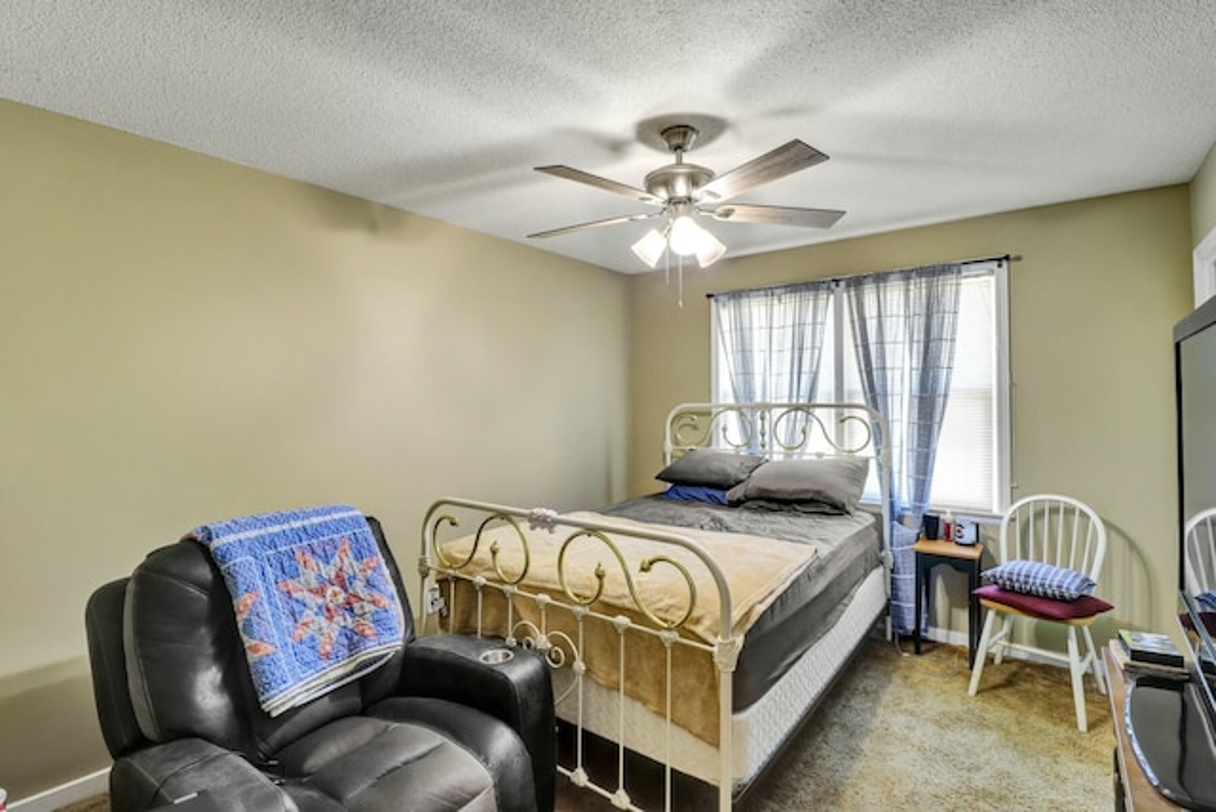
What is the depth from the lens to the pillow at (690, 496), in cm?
361.5
